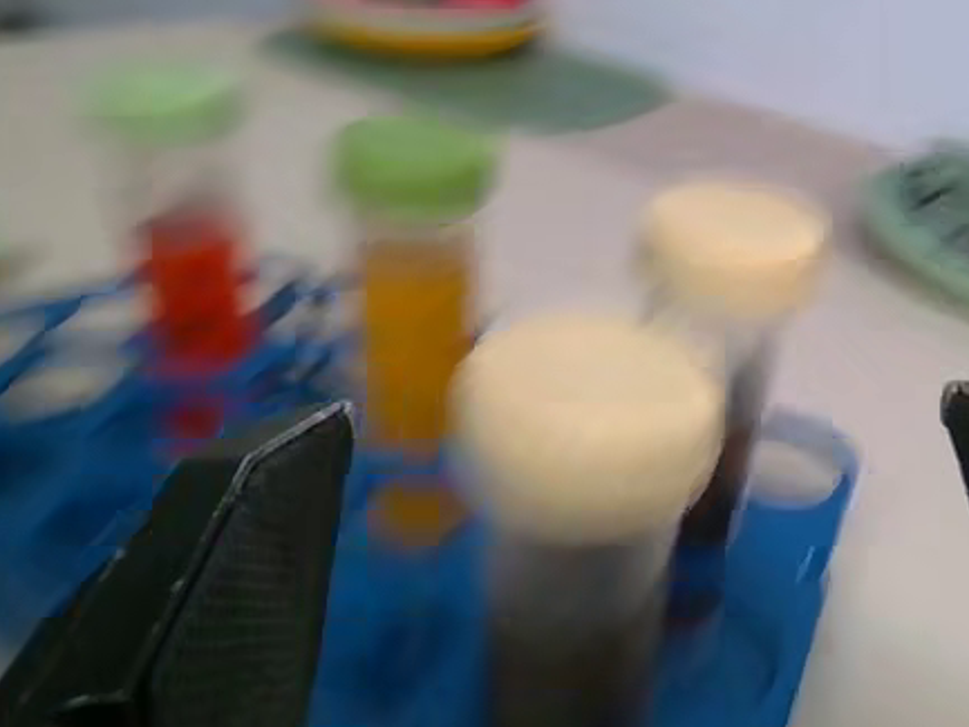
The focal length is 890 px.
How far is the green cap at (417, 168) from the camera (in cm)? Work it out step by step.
Real size ≈ 3.1 cm
Edges: (333, 155), (490, 181)
Size in pixels = sqrt((490 - 333)^2 + (181 - 155)^2) = 159 px
Depth = focal length * real size / size in pixels = 890 * 3.1 / 159 = 17.4 cm
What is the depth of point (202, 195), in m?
0.207
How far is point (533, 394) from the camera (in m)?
0.105
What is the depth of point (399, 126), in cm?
18.8
